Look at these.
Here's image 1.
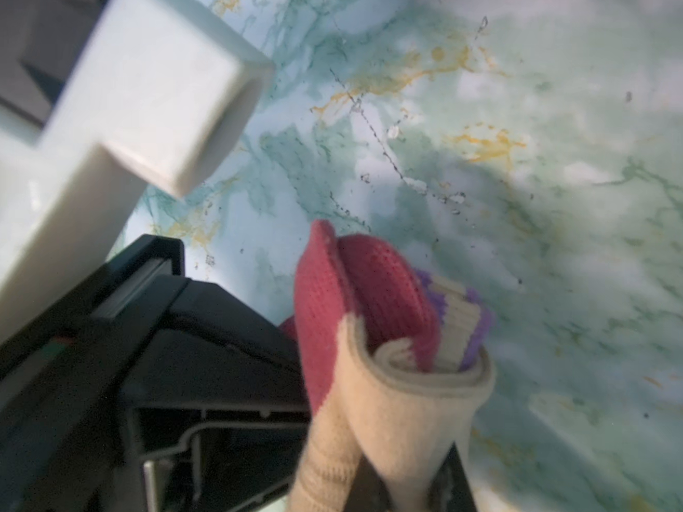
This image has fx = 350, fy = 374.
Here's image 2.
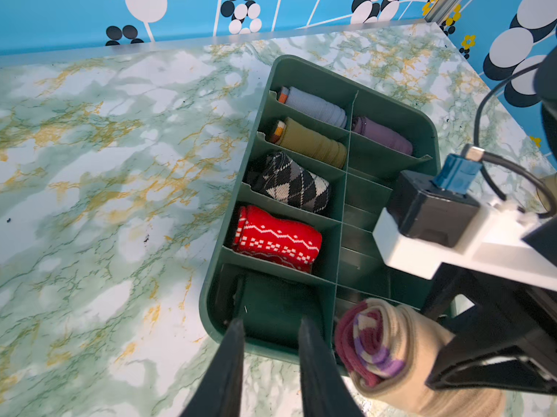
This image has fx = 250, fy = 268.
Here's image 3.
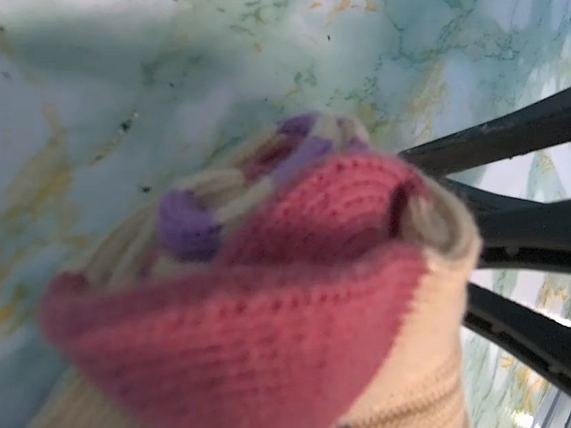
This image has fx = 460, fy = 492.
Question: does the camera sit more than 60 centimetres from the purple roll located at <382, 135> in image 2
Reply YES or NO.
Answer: NO.

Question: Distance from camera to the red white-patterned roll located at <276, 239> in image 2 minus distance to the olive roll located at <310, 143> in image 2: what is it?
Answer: Roughly -3.7 centimetres.

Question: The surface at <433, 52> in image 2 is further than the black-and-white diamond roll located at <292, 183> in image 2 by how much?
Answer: Depth difference is 31.0 centimetres.

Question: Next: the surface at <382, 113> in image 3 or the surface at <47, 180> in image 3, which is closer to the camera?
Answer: The surface at <47, 180> in image 3 is the nearer one.

